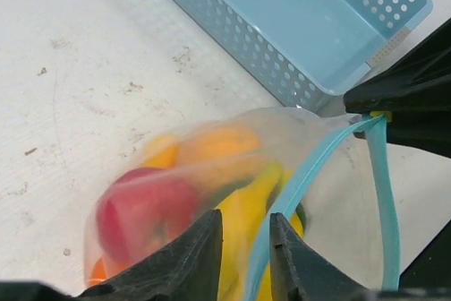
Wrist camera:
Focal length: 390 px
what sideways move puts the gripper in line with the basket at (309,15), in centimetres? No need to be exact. Looks like 7 cm to the right.
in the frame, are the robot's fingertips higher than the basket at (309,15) No.
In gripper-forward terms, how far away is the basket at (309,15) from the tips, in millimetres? That'd be 410 mm.
